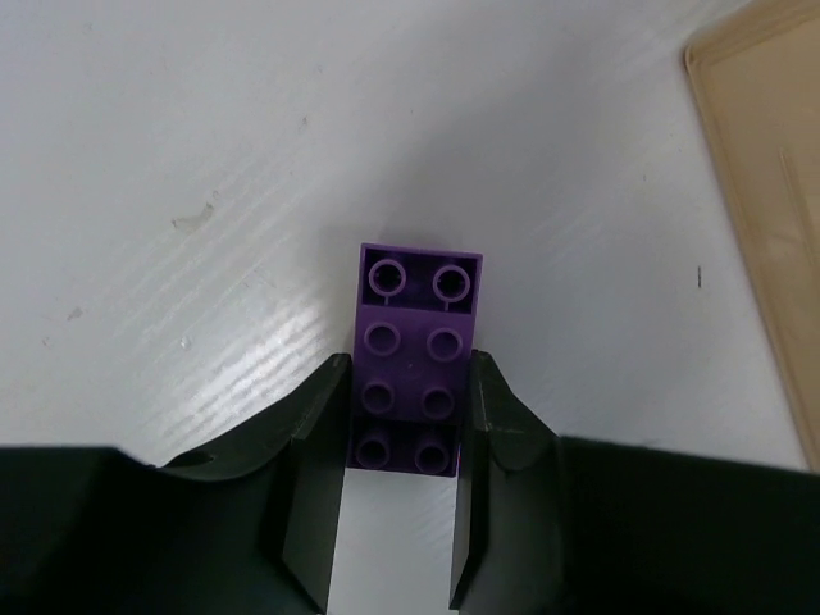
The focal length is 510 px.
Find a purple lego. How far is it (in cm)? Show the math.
Location: (417, 294)
Opposite edges: (402, 470), (421, 250)
Size in the image = sqrt((421 - 402)^2 + (470 - 250)^2) = 221 px
Actual size ≈ 5.9 cm
Distance from the camera = focal length * actual size / size in the image = 510 * 5.9 / 221 = 13.6 cm
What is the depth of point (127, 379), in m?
0.15
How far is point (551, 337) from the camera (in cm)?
15.3
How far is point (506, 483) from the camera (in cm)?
3.3
